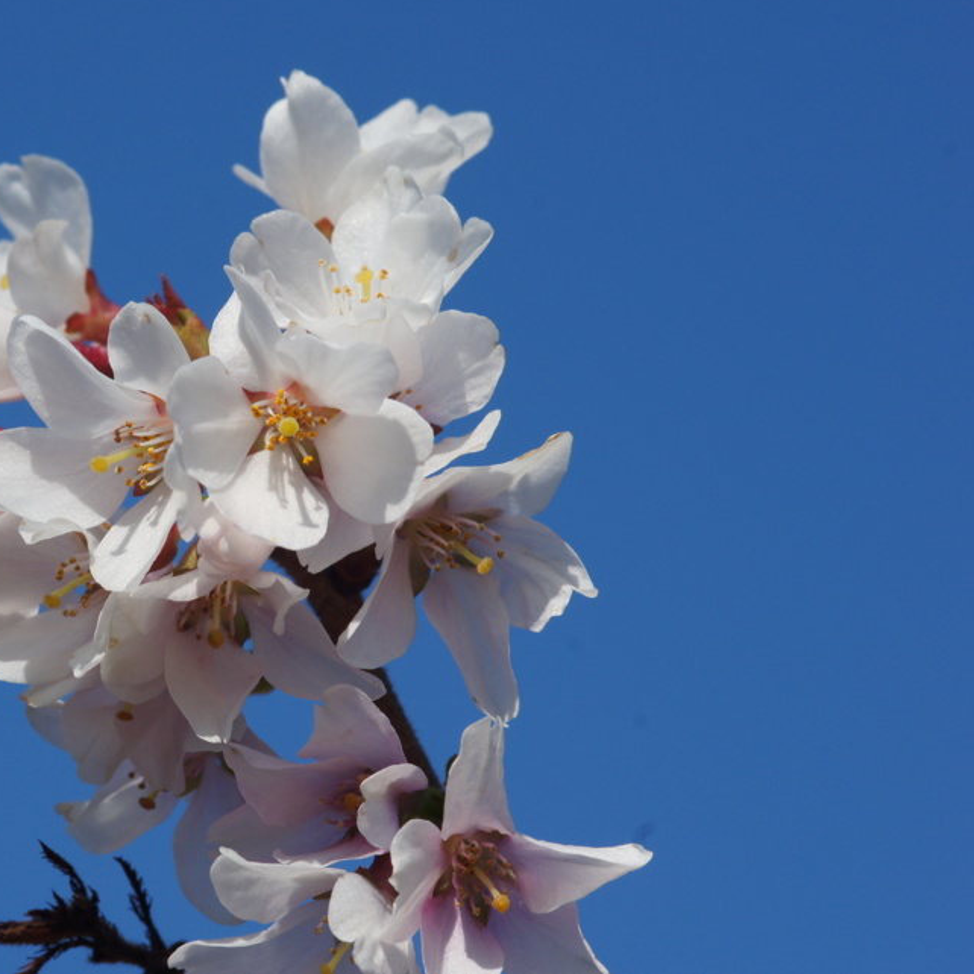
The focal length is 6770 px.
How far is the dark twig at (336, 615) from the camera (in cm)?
93.8
